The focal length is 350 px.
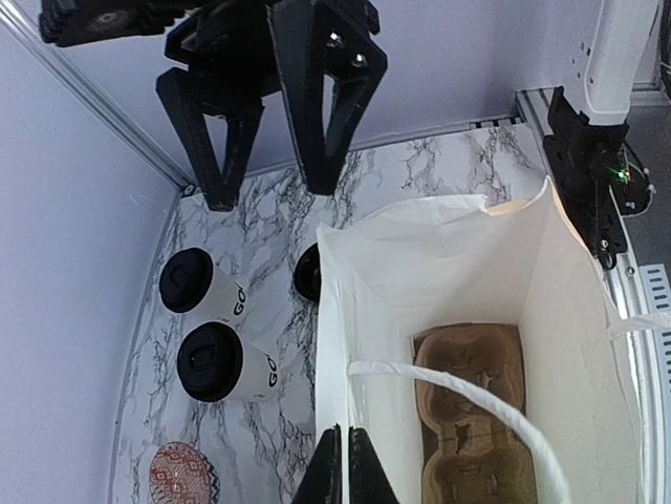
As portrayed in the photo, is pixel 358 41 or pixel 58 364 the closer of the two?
pixel 358 41

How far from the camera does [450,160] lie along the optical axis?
48.7cm

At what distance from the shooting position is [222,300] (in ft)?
1.463

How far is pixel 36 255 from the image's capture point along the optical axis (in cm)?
43.3

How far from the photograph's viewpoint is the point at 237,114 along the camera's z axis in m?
0.181

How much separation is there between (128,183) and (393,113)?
54.3cm

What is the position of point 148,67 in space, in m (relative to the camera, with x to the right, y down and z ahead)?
(-0.345, -0.340, 0.502)

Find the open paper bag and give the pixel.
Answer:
(440,252)

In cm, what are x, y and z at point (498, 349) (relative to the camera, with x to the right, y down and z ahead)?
(15.1, 8.7, 31.2)

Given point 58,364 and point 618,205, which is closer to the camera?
point 618,205

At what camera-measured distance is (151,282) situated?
0.629 meters

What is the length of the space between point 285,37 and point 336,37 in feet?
0.076

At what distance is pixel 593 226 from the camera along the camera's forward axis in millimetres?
349

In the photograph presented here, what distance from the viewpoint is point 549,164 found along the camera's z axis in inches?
16.55

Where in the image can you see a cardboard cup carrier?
(467,420)

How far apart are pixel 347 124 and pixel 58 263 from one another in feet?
1.938

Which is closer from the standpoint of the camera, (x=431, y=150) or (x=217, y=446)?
(x=217, y=446)

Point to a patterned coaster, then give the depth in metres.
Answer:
[178,478], 0.397 metres

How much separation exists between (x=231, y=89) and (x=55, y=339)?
1.806 ft

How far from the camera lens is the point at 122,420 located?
0.505 m
